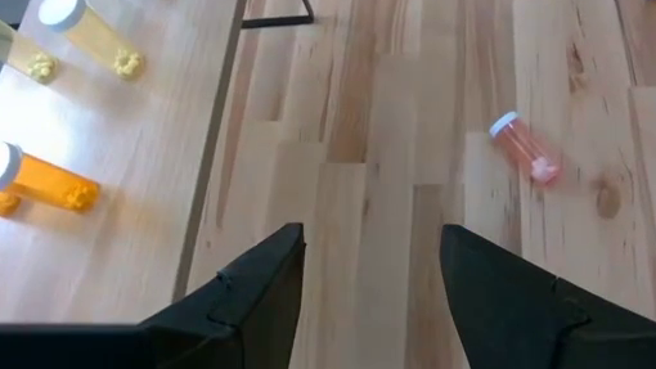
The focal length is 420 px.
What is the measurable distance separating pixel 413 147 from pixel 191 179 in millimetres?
203

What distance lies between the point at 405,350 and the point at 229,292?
0.955ft

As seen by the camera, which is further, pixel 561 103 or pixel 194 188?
pixel 561 103

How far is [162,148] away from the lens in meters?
0.263

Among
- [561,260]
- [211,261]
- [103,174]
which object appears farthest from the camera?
[211,261]

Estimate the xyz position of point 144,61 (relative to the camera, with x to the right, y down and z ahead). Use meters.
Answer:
(-0.127, -0.086, 0.290)

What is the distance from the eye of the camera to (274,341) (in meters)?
0.075

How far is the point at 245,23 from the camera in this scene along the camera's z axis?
1.538 feet

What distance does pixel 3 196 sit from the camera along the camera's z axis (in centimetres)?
27.4

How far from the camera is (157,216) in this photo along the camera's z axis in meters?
0.249

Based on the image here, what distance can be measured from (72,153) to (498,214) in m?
0.318

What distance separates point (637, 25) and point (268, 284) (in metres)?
0.429

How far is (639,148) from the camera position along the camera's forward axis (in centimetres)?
32.2

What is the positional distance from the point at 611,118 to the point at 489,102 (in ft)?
0.323

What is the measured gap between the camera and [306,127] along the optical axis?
0.408m

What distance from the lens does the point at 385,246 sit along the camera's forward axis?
0.354 metres

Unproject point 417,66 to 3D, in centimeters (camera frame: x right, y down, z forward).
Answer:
(8.6, -11.4, 39.6)

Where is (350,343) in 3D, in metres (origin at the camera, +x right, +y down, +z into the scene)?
(0.018, 0.128, 0.338)

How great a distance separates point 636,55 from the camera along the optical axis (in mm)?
344

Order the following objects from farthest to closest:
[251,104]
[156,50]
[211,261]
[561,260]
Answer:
1. [251,104]
2. [211,261]
3. [561,260]
4. [156,50]

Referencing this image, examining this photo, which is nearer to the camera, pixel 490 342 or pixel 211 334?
pixel 211 334

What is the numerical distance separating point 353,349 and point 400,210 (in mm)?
120

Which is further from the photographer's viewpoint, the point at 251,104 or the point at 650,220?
the point at 251,104
